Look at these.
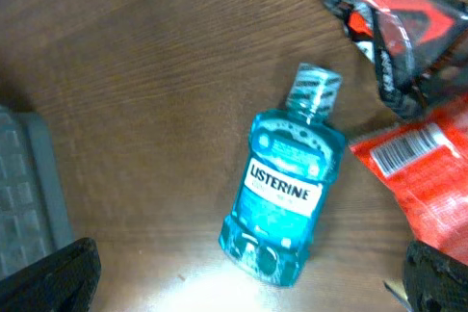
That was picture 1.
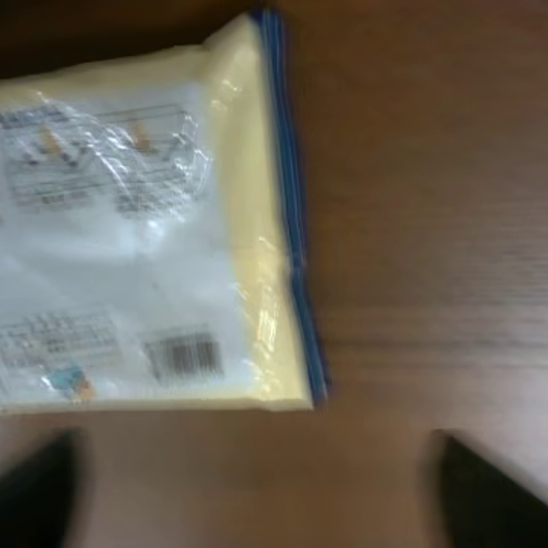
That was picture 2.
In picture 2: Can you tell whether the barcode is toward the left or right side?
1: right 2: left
2: left
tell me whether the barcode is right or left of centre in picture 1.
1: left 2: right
2: right
